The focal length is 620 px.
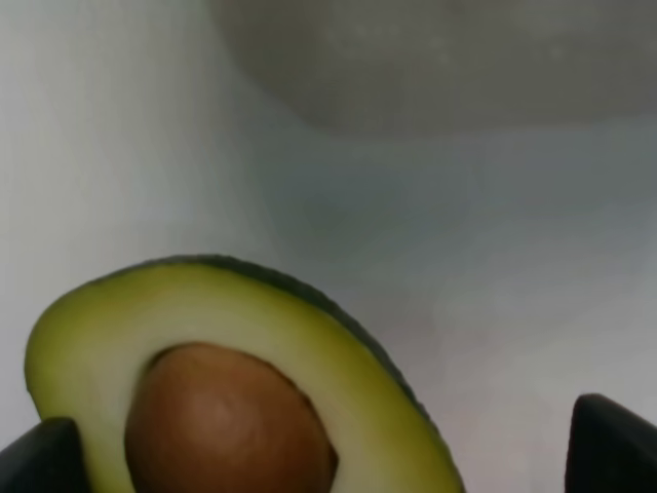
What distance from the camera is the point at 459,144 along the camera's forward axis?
5.60 inches

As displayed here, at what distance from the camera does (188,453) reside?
92 millimetres

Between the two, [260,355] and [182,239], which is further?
[182,239]

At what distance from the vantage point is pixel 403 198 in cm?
14.5

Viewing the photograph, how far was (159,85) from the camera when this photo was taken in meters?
0.14

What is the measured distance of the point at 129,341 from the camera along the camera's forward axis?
0.10 m

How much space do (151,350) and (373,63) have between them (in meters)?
0.08

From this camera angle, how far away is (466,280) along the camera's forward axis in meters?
0.15

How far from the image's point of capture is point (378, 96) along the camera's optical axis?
0.457 ft

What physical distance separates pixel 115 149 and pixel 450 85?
76 millimetres

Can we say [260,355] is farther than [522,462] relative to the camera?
No

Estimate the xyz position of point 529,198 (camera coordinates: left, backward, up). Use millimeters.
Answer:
(-46, -147, 11)

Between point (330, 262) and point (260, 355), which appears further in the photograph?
point (330, 262)

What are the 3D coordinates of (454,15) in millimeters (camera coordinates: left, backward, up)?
(-27, -136, 50)

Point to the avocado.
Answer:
(237, 359)

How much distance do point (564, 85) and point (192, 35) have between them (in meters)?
0.08

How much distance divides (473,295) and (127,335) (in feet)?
0.28

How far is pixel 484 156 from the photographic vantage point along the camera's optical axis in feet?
0.47
